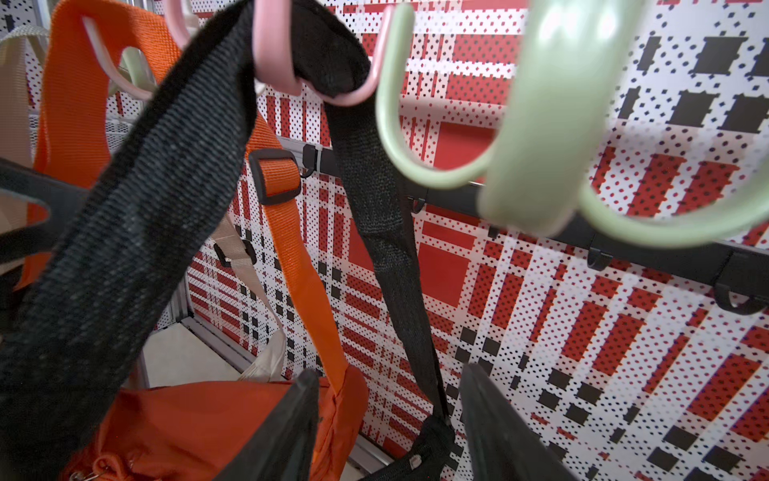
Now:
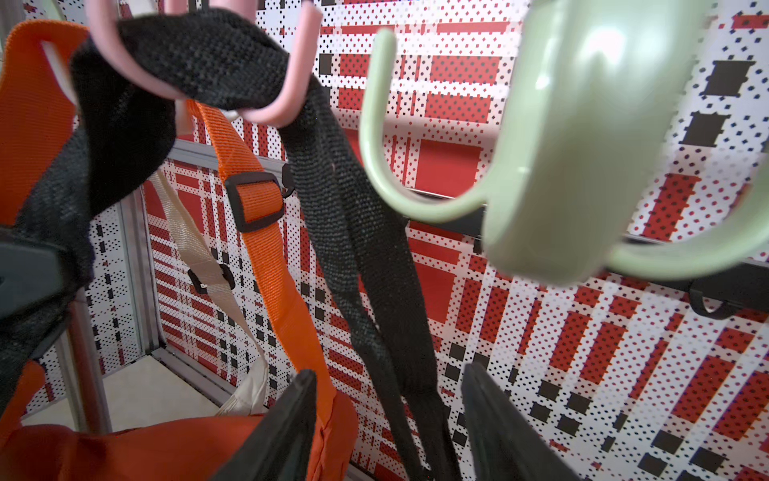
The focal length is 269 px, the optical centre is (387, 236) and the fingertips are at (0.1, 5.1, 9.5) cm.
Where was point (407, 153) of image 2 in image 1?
[426, 136]
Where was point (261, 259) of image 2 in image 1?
[281, 233]
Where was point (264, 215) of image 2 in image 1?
[283, 190]
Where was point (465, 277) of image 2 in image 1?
[479, 262]
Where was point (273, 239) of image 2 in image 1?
[291, 216]
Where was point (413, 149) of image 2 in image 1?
[432, 132]
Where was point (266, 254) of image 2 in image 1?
[286, 229]
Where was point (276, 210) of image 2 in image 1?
[294, 187]
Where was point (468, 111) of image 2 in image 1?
[490, 93]
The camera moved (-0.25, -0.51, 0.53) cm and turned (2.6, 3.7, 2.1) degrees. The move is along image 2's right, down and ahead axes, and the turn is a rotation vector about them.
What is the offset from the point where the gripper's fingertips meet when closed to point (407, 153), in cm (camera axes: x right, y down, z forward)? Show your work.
In image 1: (426, 136)
Lens distortion: small
With the camera's turn undone = (426, 136) rotated by (-2.6, -3.7, -2.1) degrees = (405, 149)
Disparity in y = 149 - 153 = -4 px, too small to triangulate
Estimated depth ≈ 31.9 cm
Right of the camera ≈ 2.4 cm
Down from the camera ≈ -9.1 cm
From the fingertips = (right, down, depth) - fingertips = (2.4, -9.1, 31.9) - (0.1, 5.1, 9.5) = (2.3, -14.2, 22.4) cm
Between the fingers? no
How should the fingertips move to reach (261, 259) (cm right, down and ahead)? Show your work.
In image 1: (281, 233)
Lens distortion: small, but non-square pixels can throw off triangulation
Estimated depth ≈ 15.6 cm
Right of the camera = (x - centre x) · depth / focal length = (261 - 387) · 15.6 / 269 = -7.3 cm
Down from the camera = (y - centre y) · depth / focal length = (259 - 236) · 15.6 / 269 = 1.3 cm
From the fingertips = (right, down, depth) - fingertips = (-7.3, 1.3, 15.6) - (0.1, 5.1, 9.5) = (-7.4, -3.8, 6.1) cm
Between the fingers? no
